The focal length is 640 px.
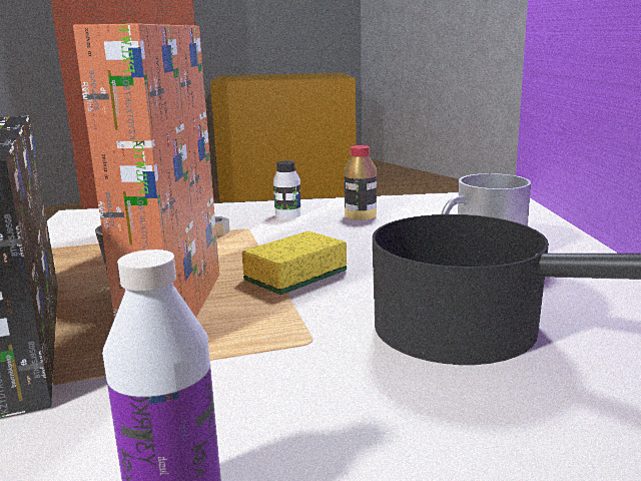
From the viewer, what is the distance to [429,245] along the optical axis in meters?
0.710

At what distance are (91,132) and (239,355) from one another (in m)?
0.238

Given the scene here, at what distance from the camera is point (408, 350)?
59.5 cm

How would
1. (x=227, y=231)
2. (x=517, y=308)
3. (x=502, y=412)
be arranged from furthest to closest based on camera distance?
(x=227, y=231) > (x=517, y=308) > (x=502, y=412)

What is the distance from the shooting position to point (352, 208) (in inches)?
40.51

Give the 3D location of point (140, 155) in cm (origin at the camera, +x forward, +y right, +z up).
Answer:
(54.6, -15.2, 7.2)

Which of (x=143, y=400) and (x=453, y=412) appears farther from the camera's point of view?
(x=453, y=412)

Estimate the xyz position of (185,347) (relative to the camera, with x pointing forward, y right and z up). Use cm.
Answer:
(35.6, -7.4, -5.9)

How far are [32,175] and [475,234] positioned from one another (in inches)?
18.41

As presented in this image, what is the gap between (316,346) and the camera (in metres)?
0.620

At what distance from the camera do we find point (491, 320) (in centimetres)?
56.1

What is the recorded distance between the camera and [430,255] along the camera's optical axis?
713 mm

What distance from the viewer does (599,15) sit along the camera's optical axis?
862mm

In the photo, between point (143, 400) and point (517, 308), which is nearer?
point (143, 400)

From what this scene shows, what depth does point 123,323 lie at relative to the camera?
0.353 metres

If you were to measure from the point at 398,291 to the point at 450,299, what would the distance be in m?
0.051

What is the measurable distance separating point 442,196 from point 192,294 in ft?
2.020
